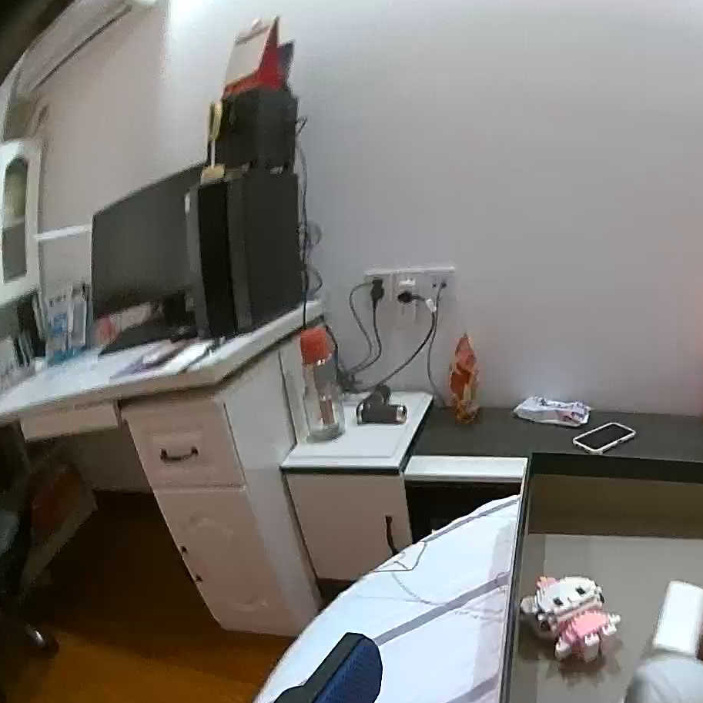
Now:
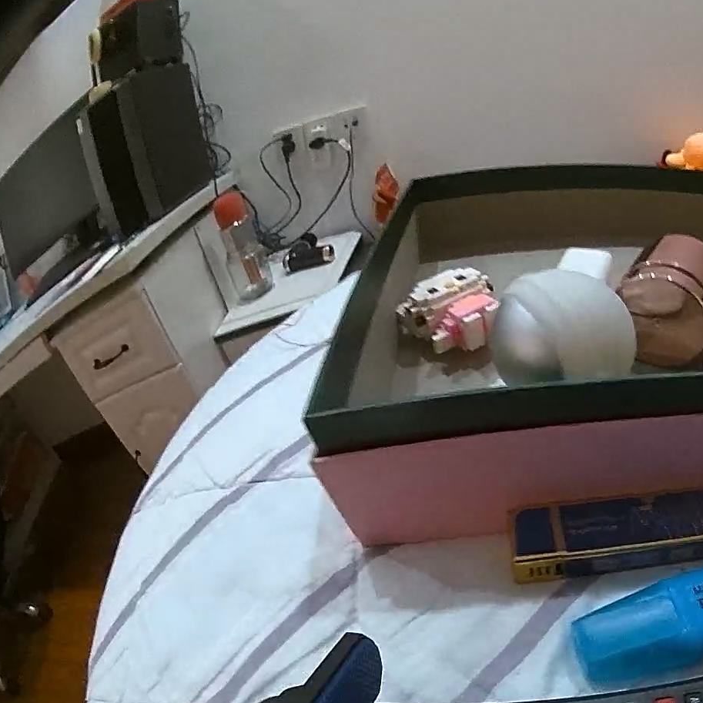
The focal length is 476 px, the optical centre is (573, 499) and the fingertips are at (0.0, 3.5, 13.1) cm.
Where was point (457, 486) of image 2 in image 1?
out of view
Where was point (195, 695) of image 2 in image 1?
out of view
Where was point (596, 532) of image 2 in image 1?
out of view
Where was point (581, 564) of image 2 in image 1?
out of view
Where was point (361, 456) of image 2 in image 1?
out of view
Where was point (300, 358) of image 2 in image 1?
[425, 617]
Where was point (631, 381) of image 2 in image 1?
out of view
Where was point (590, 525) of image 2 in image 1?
out of view
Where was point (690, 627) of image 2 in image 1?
out of view
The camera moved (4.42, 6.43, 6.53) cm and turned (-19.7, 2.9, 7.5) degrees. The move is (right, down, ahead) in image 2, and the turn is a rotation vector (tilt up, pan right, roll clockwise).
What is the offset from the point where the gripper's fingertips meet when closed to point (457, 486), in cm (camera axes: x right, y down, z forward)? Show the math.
Same point in image 1: out of view, so can't triangulate
Estimated depth ≈ 13.7 cm
Right of the camera = (x - centre x) · depth / focal length = (457 - 573) · 13.7 / 476 = -3.3 cm
Down from the camera = (y - centre y) · depth / focal length = (486 - 499) · 13.7 / 476 = -0.4 cm
From the fingertips = (right, down, depth) - fingertips = (-3.3, -0.4, 13.7) - (0.0, 3.5, 13.1) = (-3.3, -3.9, 0.6) cm
Between the fingers? no
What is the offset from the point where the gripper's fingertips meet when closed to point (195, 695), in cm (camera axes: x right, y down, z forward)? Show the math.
Same point in image 1: out of view, so can't triangulate
Estimated depth ≈ 11.2 cm
Right of the camera ≈ -12.8 cm
Down from the camera ≈ 6.6 cm
From the fingertips = (right, down, depth) - fingertips = (-12.8, 6.6, 11.2) - (0.0, 3.5, 13.1) = (-12.8, 3.1, -1.9) cm
Between the fingers? no
